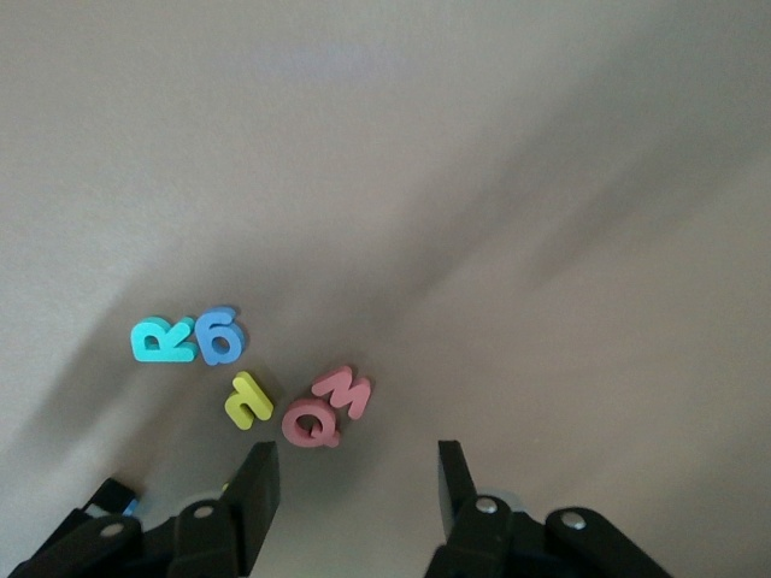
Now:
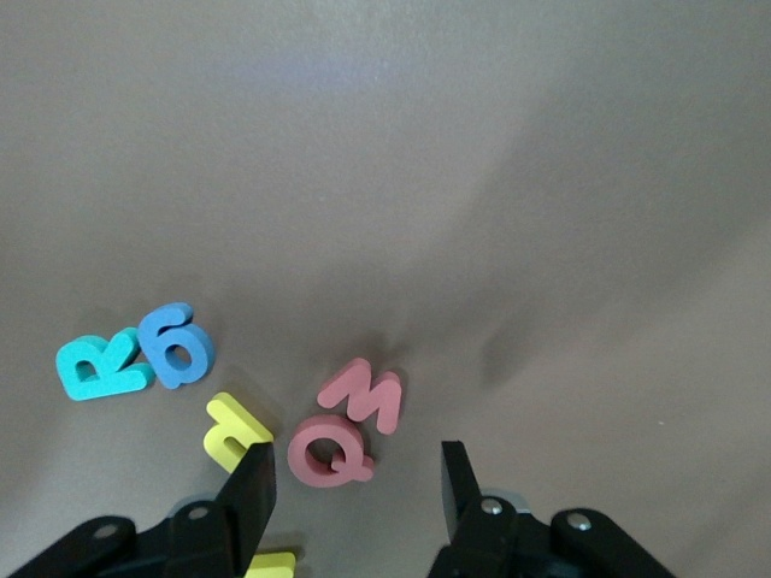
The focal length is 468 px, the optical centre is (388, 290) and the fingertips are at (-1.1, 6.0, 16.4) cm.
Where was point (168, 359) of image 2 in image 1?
[212, 345]
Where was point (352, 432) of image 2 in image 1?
[330, 413]
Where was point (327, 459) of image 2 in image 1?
[308, 428]
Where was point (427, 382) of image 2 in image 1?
[388, 386]
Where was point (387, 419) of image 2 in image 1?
[356, 409]
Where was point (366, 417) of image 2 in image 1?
[342, 406]
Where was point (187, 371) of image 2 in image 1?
[224, 355]
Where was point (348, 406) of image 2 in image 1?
[332, 397]
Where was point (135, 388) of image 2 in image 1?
[185, 360]
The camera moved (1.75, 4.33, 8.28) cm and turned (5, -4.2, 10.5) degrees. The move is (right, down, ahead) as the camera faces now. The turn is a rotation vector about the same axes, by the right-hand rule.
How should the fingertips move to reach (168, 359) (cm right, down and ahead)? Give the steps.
In image 1: (212, 345)
Lens distortion: small
Corrected for the turn = (212, 345) rotated by (-5, 4.2, -10.5) degrees = (264, 413)
Shift in x = 264 - 168 = 96 px
Pixels from centre = 264 - 388 = -124 px
Depth = (focal length * move right - pixels from centre * move ahead) / shift = (468 * 1.75 - (-124) * 8.28) / 96 = (819 - (-1026.72)) / 96 = 1845.72 / 96 = 19.2 cm
Right of the camera = (x - centre x) * depth / focal length = (168 - 388) * 19.2 / 468 = -9.0 cm
Down from the camera = (y - centre y) * depth / focal length = (359 - 290) * 19.2 / 468 = 2.8 cm
Offset = (right, down, depth) - fingertips = (-9.0, 2.8, 19.2) - (-1.1, 6.0, 16.4) = (-7.9, -3.2, 2.8) cm
Between the fingers? no
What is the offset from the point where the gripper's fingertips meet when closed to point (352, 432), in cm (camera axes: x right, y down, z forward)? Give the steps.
In image 1: (330, 413)
Lens distortion: small
Corrected for the turn = (330, 413) rotated by (-5, 4.2, -10.5) degrees = (391, 463)
Shift in x = 391 - 352 = 39 px
Pixels from centre = 391 - 388 = 3 px
Depth = (focal length * move right - pixels from centre * move ahead) / shift = (468 * 1.75 - 3 * 8.28) / 39 = (819 - 24.84) / 39 = 794.16 / 39 = 20.4 cm
Right of the camera = (x - centre x) * depth / focal length = (352 - 388) * 20.4 / 468 = -1.6 cm
Down from the camera = (y - centre y) * depth / focal length = (432 - 290) * 20.4 / 468 = 6.2 cm
Offset = (right, down, depth) - fingertips = (-1.6, 6.2, 20.4) - (-1.1, 6.0, 16.4) = (-0.5, 0.2, 4.0) cm
Between the fingers? no
